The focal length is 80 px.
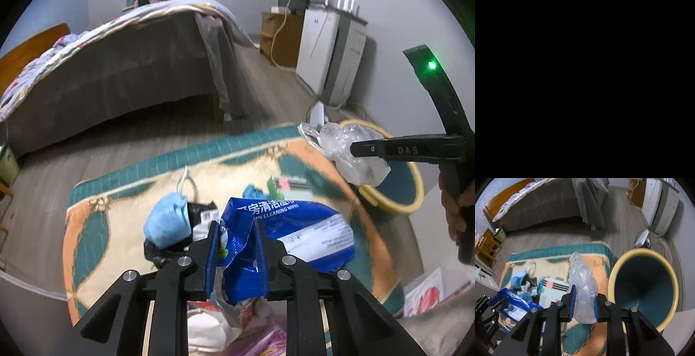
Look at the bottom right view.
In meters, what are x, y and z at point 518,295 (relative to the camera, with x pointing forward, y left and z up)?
(0.131, 0.136, -0.059)

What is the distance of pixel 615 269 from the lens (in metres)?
0.198

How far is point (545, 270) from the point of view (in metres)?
0.265

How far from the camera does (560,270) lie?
0.835 ft

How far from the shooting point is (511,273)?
0.289 meters

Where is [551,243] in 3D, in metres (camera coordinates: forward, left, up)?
(0.653, 0.274, 0.202)

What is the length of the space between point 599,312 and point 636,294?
38.8 cm

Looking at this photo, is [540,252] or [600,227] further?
[600,227]

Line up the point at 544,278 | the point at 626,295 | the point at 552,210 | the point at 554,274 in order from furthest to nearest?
the point at 552,210 → the point at 626,295 → the point at 554,274 → the point at 544,278

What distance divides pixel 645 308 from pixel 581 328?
0.309 meters

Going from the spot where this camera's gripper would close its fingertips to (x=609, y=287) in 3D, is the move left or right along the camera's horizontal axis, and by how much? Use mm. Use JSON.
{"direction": "right", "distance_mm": 56}

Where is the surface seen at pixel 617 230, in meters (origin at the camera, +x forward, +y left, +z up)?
(0.624, -0.278, 0.312)

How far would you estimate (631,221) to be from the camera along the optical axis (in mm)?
669

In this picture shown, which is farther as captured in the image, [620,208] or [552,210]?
[620,208]

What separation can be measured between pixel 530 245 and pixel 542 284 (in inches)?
28.13

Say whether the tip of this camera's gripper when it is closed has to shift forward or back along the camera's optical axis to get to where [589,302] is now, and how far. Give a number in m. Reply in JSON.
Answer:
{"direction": "back", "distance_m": 0.034}

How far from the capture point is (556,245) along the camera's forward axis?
2.083 ft

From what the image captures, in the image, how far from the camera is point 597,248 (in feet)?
0.865

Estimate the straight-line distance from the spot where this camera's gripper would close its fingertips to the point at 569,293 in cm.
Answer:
3.9

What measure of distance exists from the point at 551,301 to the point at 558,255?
6.04 inches

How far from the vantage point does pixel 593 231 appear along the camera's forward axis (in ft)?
2.119

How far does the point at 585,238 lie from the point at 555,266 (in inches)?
16.96

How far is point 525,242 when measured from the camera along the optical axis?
0.745 m

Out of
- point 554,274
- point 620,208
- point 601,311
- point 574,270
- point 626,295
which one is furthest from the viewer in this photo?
point 620,208

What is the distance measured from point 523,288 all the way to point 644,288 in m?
0.493

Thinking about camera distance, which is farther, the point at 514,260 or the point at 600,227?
the point at 600,227

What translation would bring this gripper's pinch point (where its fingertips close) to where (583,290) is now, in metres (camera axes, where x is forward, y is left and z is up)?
(-0.030, 0.001, 0.009)
